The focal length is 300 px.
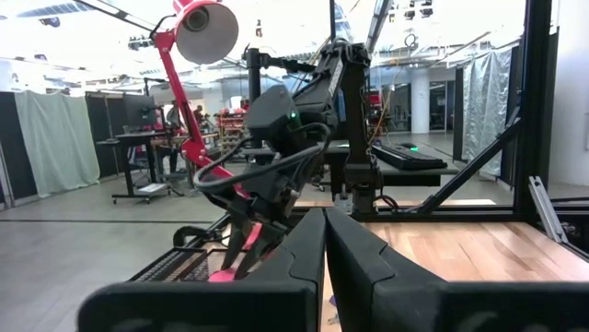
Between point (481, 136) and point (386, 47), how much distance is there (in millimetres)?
1752

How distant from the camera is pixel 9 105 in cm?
341.3

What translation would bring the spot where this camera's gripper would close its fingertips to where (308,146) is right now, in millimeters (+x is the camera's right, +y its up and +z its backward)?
(4, 47, -258)

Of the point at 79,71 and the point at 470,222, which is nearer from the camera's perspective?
the point at 470,222

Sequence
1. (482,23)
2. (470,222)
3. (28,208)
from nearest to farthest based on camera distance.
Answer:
(470,222), (28,208), (482,23)

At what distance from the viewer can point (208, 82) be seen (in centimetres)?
427.7

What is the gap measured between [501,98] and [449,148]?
85.9 cm

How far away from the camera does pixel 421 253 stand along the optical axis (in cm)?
57.6

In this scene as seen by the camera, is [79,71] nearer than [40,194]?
No

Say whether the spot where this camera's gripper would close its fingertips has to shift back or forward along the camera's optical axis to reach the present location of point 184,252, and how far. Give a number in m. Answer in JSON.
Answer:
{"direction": "forward", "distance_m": 0.453}

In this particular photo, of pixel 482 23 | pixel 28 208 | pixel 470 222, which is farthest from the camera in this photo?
pixel 482 23

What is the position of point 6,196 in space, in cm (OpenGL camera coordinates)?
(-335.4, -32.3, -341.0)

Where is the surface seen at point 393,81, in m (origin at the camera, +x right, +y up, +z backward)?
(1.338, 1.211, -4.132)

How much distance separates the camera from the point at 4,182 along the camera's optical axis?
3388 mm

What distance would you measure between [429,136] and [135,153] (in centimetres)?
394.5

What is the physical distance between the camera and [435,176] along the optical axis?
3.213 ft

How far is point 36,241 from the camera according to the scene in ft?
8.173

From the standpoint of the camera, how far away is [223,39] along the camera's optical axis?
23.18 inches

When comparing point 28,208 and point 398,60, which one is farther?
point 398,60

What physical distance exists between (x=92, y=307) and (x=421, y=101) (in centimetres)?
464.0

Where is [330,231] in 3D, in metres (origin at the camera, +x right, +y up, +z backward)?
(0.010, -0.018, -0.089)

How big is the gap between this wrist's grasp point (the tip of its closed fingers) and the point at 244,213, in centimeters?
25.9

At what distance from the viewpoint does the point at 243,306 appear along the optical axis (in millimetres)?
36

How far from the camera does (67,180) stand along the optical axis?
12.697 ft

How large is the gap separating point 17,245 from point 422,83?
480.2 cm

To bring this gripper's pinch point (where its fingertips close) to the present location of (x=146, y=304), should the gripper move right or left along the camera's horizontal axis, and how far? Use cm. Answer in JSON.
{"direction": "left", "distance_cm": 2.8}

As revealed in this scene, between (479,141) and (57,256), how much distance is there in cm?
443.2
